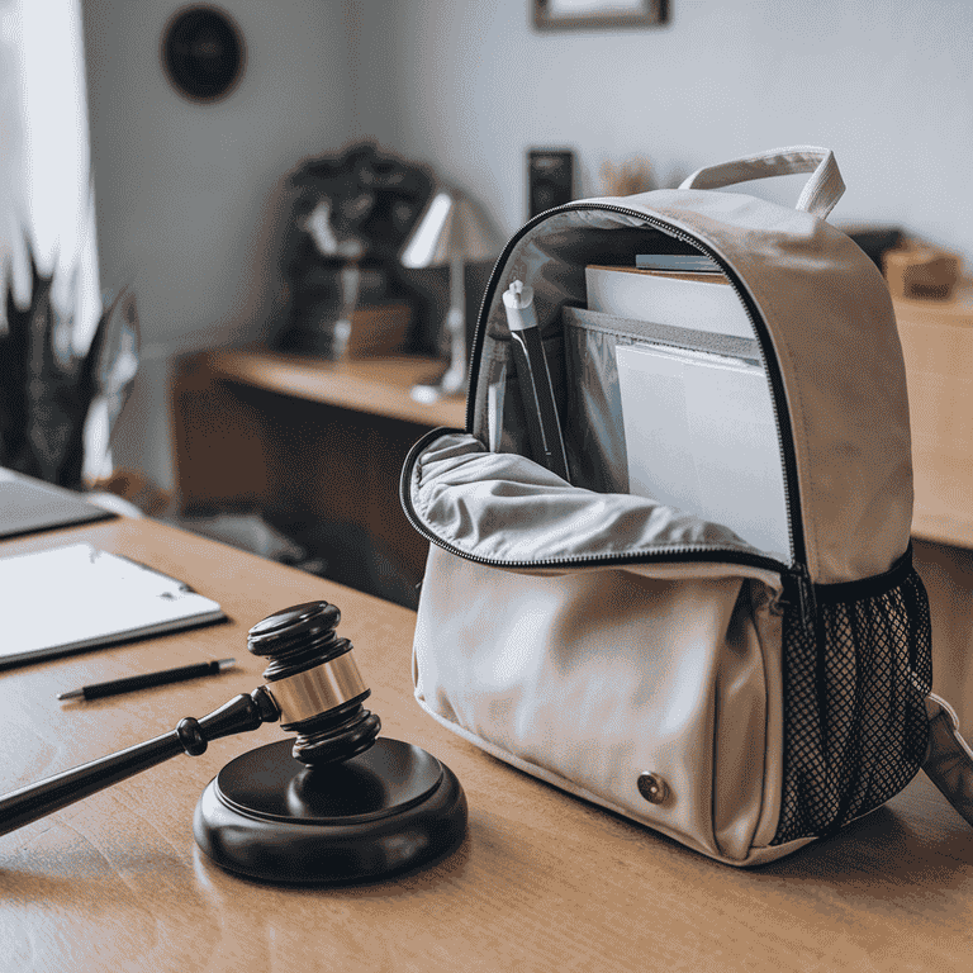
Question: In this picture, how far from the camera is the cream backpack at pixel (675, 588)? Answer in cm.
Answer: 84.0 cm

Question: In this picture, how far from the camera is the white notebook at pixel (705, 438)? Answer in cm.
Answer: 90.3 cm

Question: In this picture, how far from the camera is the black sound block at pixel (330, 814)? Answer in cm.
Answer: 84.3 cm

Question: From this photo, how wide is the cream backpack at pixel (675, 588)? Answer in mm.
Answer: 235 mm

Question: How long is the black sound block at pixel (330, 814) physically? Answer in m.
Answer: 0.133 m

